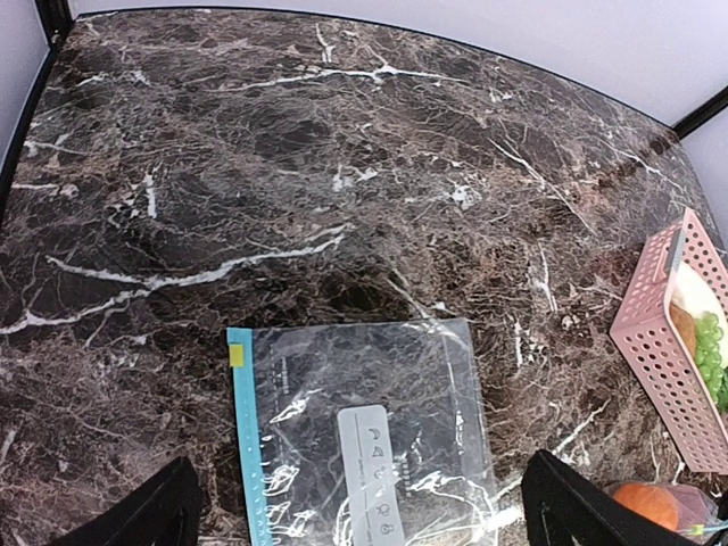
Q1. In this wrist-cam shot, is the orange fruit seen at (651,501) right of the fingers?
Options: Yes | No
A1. Yes

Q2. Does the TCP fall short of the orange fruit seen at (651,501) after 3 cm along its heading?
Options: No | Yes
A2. Yes

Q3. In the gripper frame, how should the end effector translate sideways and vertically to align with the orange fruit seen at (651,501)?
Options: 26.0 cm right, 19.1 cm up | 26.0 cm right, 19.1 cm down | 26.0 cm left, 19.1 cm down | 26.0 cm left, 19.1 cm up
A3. 26.0 cm right, 19.1 cm down

